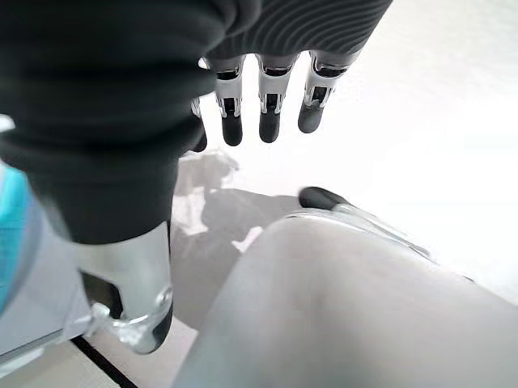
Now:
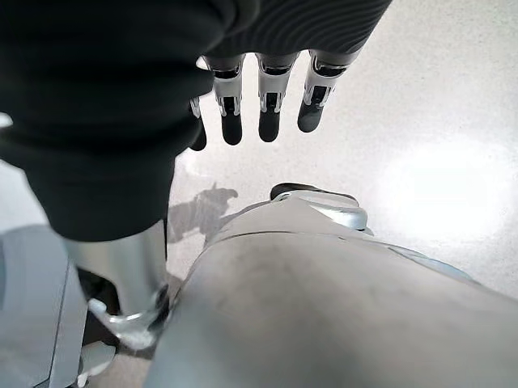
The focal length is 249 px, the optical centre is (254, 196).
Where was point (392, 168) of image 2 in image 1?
[428, 195]
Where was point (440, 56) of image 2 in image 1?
[510, 89]
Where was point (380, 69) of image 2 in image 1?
[441, 89]
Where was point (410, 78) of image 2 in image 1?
[472, 105]
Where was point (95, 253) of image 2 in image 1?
on the gripper
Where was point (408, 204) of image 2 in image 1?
[434, 234]
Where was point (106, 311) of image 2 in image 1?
on the gripper
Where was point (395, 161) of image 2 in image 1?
[432, 188]
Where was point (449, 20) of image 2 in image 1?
out of view
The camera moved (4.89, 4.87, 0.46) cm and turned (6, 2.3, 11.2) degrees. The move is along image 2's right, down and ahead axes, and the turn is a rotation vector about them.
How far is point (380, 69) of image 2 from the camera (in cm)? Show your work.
In image 1: (441, 89)
Lens distortion: small
With the camera's turn undone = (441, 89) rotated by (-6, -2.3, -11.2) degrees = (398, 90)
Shift in y = 90 - 69 = 21 px
Pixels from centre = 90 - 196 = -106 px
Depth = (focal length * move down - pixels from centre * move ahead) / shift = (249 * 4.87 - (-106) * 0.46) / 21 = (1212.63 - (-48.76)) / 21 = 1261.39 / 21 = 60.1 cm
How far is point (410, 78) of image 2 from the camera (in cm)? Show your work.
In image 1: (472, 105)
Lens distortion: small
With the camera's turn undone = (472, 105) rotated by (-6, -2.3, -11.2) degrees = (429, 99)
Shift in y = 99 - 78 = 21 px
Pixels from centre = 99 - 196 = -97 px
Depth = (focal length * move down - pixels from centre * move ahead) / shift = (249 * 4.87 - (-97) * 0.46) / 21 = (1212.63 - (-44.62)) / 21 = 1257.25 / 21 = 59.9 cm
